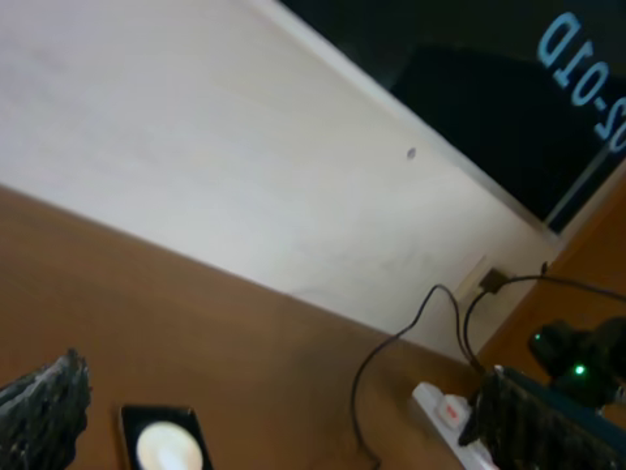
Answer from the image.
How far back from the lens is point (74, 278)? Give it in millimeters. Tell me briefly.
The distance between the lens and point (74, 278) is 452 mm.
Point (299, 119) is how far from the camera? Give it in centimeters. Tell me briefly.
In camera coordinates, point (299, 119) has a depth of 63.5 cm.
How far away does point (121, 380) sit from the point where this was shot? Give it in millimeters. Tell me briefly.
From the viewpoint of this photo, point (121, 380) is 371 mm away.
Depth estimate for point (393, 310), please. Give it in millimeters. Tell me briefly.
Point (393, 310) is at a depth of 918 mm.
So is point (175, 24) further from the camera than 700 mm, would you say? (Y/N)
N.
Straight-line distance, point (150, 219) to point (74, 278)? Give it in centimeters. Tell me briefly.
The 3D distance between point (150, 219) and point (74, 278) comes to 18.1 cm.
